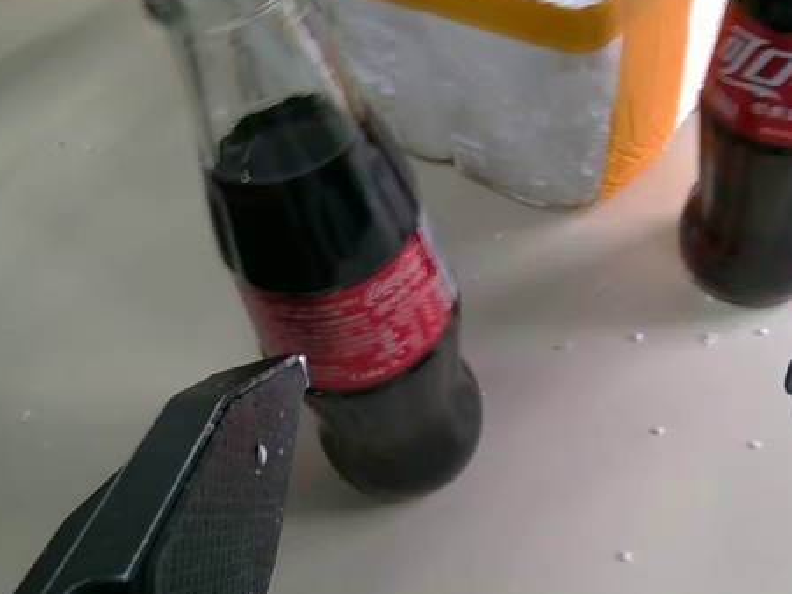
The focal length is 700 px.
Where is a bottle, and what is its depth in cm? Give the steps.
Pixel: (336, 264)
Endpoints: (214, 228), (398, 155)
Size in pixels = √((398 − 214)² + (228 − 155)²) = 198 px
Real size ≈ 4.3 cm
Distance from the camera = focal length × real size ÷ size in pixels = 700 × 4.3 ÷ 198 = 15.2 cm
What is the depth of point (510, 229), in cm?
28.5
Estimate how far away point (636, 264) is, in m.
0.265
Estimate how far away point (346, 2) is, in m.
0.259
